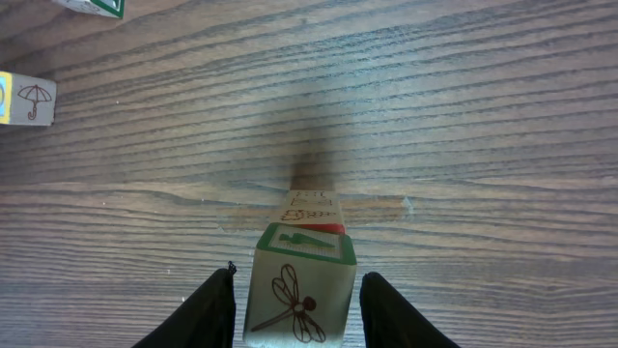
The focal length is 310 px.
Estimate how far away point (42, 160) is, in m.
0.22
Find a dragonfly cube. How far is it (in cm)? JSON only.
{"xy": [299, 295], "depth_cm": 8.3}
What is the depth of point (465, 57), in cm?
19.2
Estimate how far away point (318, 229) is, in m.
0.11
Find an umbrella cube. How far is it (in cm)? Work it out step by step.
Location: (23, 98)
Opposite edges: (28, 75), (28, 125)
Span in pixels = 125 - 75 = 50 px
True span ≈ 3.0 cm
Depth = focal length · true span / span in pixels = 310 · 3.0 / 50 = 18.6 cm
